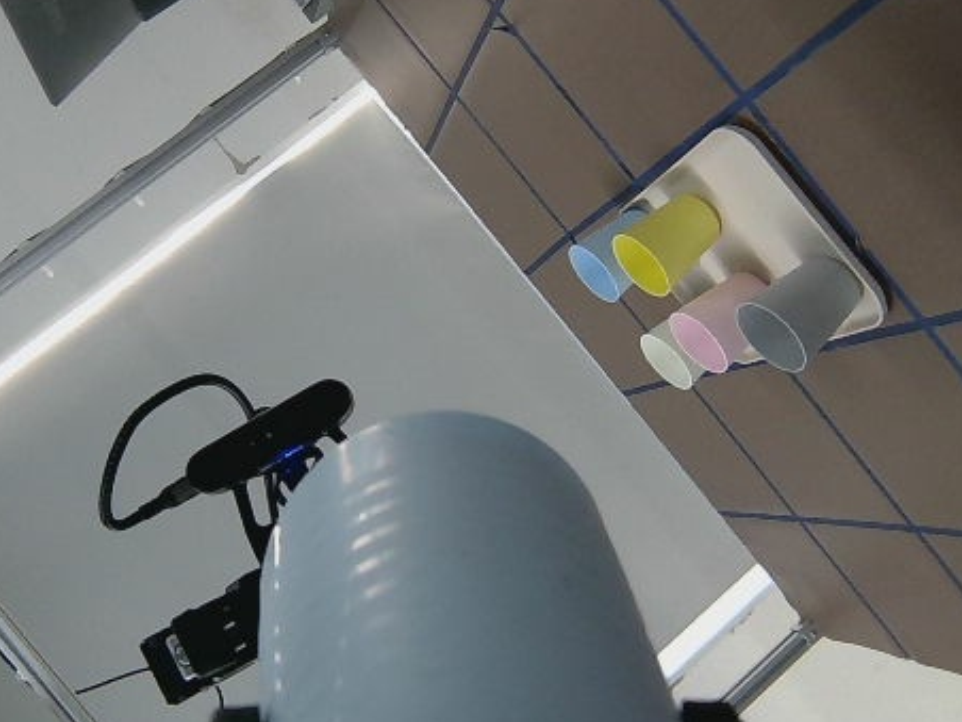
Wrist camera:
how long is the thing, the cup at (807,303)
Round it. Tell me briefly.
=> My estimate is 4 in.
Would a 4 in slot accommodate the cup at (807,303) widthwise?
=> Yes
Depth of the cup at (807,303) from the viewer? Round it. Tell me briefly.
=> That's 33 in.
